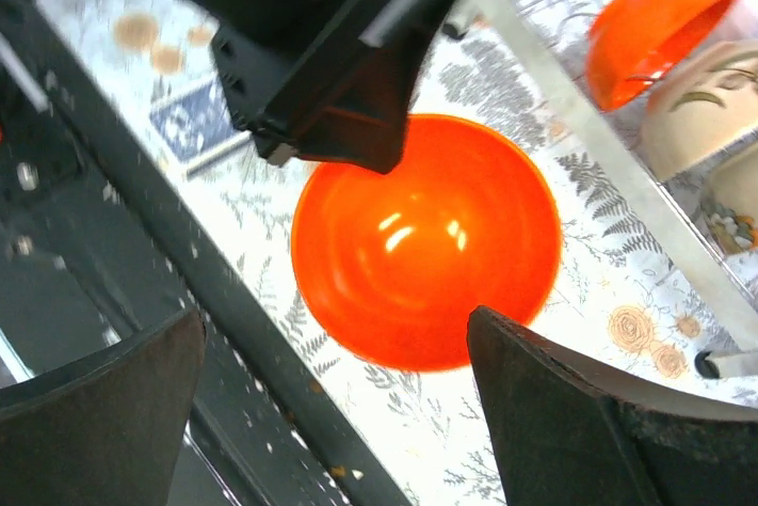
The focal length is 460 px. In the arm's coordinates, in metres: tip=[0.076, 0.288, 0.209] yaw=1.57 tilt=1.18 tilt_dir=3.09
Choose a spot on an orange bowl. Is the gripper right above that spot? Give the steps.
Orange bowl: pixel (428, 241)
Going straight down, the gripper lands at: (322, 337)
Offset right in the image ≈ 0.053 m
Offset up in the image ≈ 0.050 m
Image right, in the arm's axes = (cos(yaw), sin(yaw)) = (cos(1.57), sin(1.57)) = (0.001, 1.000)
Image up, in the arm's axes = (-sin(yaw), cos(yaw)) = (-1.000, 0.001)
Move = offset right × image right + offset up × image up = 0.053 × (0.001, 1.000) + 0.050 × (-1.000, 0.001) = (-0.050, 0.053) m
Target = tip + move = (0.076, 0.288) + (-0.050, 0.053) = (0.026, 0.341) m
Distance to move = √((-0.050)² + 0.053²) = 0.073 m
Lined up (within 0.02 m)? 0.073 ≥ 0.02, so no
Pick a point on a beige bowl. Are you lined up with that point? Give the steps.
Beige bowl: pixel (716, 99)
Going straight down, the gripper lands at: (322, 337)
Offset right in the image ≈ 0.273 m
Offset up in the image ≈ 0.171 m
Image right, in the arm's axes = (cos(yaw), sin(yaw)) = (cos(1.57), sin(1.57)) = (0.001, 1.000)
Image up, in the arm's axes = (-sin(yaw), cos(yaw)) = (-1.000, 0.001)
Move = offset right × image right + offset up × image up = 0.273 × (0.001, 1.000) + 0.171 × (-1.000, 0.001) = (-0.171, 0.273) m
Target = tip + move = (0.076, 0.288) + (-0.171, 0.273) = (-0.095, 0.561) m
Distance to move = √((-0.171)² + 0.273²) = 0.322 m
Lined up (within 0.02 m)? 0.322 ≥ 0.02, so no
